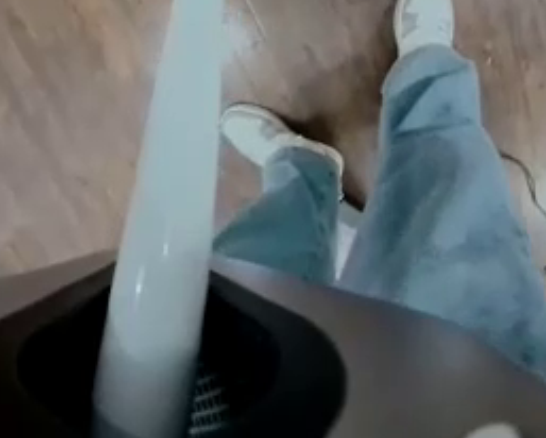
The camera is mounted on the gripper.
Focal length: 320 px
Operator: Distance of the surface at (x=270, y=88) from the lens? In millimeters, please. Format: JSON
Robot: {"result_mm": 608}
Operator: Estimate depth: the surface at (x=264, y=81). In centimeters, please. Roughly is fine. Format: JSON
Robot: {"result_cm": 60}
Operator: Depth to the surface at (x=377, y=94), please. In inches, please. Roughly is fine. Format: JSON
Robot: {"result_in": 24}
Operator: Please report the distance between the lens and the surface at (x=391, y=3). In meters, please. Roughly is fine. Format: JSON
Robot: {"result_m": 0.50}
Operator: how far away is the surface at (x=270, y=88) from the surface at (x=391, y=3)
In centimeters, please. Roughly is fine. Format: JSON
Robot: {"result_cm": 28}
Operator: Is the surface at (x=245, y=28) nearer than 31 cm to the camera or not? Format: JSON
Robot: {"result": false}
